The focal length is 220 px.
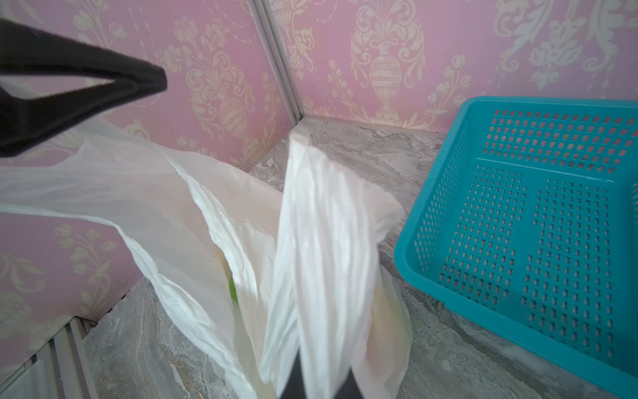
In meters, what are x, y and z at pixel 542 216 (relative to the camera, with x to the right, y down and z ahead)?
(0.333, 0.032, 0.336)

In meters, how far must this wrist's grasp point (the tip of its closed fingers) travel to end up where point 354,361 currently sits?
0.026

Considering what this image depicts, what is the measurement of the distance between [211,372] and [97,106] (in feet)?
1.179

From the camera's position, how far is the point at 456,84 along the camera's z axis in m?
0.454

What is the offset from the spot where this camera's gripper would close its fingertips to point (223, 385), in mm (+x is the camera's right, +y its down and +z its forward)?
(-135, 198, 216)

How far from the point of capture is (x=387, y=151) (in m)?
0.524

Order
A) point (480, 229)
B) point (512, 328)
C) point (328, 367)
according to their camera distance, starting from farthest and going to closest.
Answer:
1. point (480, 229)
2. point (512, 328)
3. point (328, 367)

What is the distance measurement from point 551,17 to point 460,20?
120 mm

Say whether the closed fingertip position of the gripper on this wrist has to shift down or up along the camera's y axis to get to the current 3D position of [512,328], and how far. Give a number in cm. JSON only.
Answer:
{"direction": "down", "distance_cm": 5.5}

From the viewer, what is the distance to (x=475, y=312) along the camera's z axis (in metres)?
0.201

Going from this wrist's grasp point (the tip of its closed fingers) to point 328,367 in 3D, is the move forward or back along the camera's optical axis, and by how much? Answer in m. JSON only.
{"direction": "back", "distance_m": 0.030}

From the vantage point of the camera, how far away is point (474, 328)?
278mm

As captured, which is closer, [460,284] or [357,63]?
[460,284]

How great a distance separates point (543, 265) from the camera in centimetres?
29.7

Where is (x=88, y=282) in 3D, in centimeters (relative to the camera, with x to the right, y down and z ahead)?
(-48.2, 17.1, 46.4)

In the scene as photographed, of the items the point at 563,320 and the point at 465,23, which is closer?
the point at 563,320

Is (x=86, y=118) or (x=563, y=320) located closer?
(x=86, y=118)

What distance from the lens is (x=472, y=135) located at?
409 millimetres

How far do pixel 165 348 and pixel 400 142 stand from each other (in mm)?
591

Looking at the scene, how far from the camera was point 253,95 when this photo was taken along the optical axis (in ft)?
2.136

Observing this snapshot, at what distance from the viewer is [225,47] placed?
1.818 ft

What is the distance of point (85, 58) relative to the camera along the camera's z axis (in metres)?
0.090

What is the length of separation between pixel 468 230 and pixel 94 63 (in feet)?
1.412

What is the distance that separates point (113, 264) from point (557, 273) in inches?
31.00

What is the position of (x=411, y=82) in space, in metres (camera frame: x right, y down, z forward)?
(0.204, -0.234, 0.503)

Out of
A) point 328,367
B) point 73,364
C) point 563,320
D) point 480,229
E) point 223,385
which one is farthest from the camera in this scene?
point 73,364

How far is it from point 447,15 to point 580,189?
341mm
